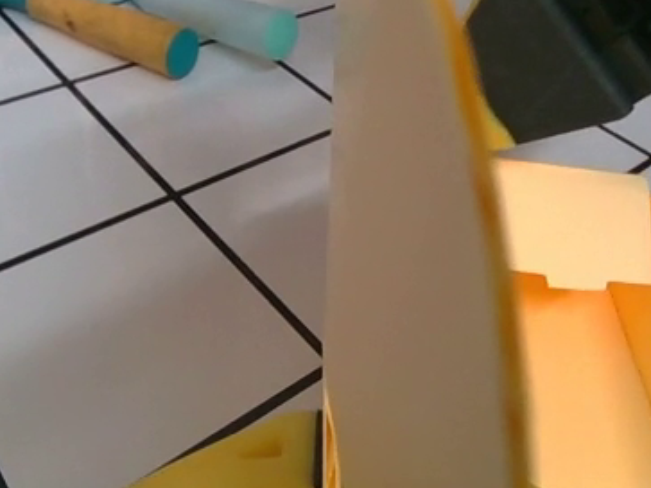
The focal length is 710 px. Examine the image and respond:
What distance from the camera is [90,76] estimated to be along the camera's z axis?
0.340m

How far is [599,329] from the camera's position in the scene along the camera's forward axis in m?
0.237

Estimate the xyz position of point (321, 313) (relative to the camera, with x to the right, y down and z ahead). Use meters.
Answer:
(-0.001, 0.023, 0.247)

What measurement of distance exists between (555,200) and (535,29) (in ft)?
0.176

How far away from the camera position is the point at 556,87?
21.3 cm

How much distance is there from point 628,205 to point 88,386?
17.7 centimetres

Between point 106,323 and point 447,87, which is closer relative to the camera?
point 447,87

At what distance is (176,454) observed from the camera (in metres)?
0.205

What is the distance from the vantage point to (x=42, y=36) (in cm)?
36.3

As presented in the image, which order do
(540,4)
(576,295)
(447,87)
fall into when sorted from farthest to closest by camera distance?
(576,295) > (540,4) > (447,87)

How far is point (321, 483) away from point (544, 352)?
0.558 feet

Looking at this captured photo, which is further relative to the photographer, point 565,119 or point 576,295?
point 576,295

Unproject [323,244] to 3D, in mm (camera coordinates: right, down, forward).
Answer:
(-1, 0, 271)

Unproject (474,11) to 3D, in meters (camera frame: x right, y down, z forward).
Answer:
(0.045, -0.071, 0.212)

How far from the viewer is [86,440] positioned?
20.5cm

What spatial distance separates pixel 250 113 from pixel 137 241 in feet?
0.313

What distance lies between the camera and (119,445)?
0.205 meters

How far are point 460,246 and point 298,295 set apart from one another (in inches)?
8.15

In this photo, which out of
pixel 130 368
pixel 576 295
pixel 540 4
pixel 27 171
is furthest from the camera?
pixel 27 171

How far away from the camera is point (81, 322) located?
235 millimetres

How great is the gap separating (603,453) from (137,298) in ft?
0.507

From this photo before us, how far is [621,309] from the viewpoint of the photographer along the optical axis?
0.241 m

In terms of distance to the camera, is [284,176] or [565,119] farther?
[284,176]
